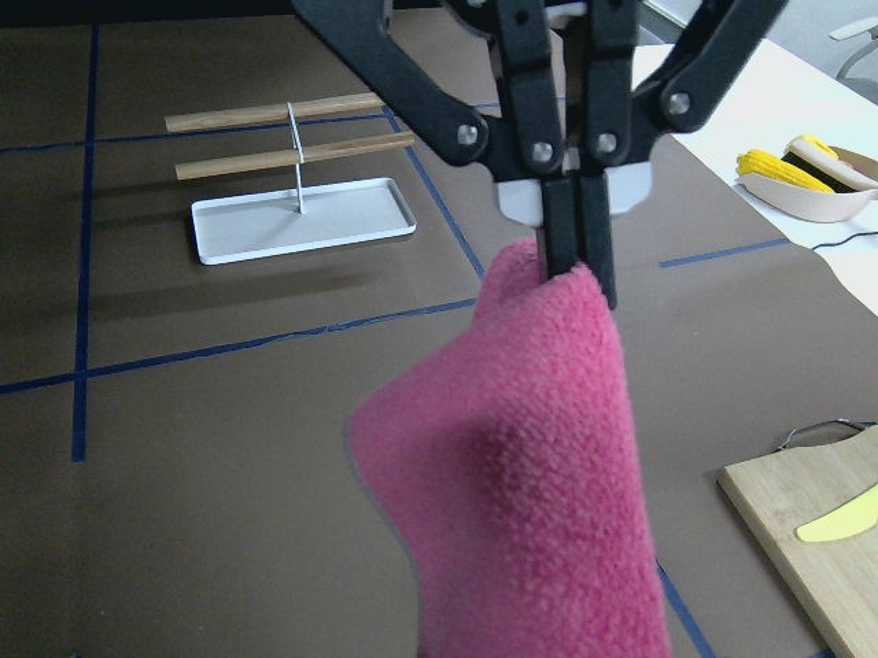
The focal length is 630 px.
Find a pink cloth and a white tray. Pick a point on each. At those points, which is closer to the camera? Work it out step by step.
Pink cloth: pixel (495, 453), depth ≈ 15.2 cm
White tray: pixel (244, 226), depth ≈ 71.3 cm
Compare the depths: 15.2 < 71.3
Closer to the camera: pink cloth
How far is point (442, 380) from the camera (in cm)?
17.1
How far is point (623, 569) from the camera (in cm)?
14.3
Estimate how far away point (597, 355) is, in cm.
16.2
